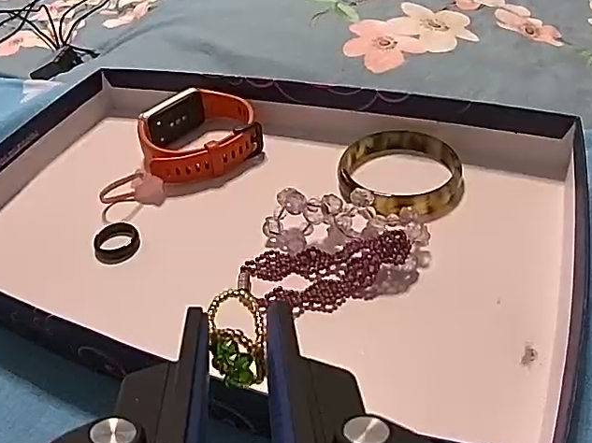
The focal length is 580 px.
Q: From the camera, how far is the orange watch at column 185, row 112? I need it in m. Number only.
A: 0.335
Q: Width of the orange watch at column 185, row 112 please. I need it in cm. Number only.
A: 6.9
